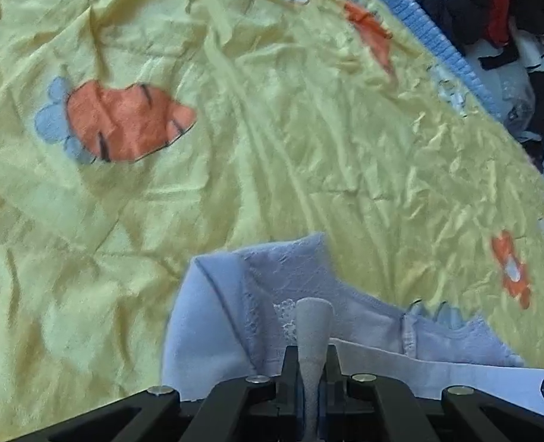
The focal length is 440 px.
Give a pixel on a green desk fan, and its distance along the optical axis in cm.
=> not in this picture
Point to the crumpled yellow quilt, then give the depth in cm.
=> (x=17, y=213), 15.3 centimetres
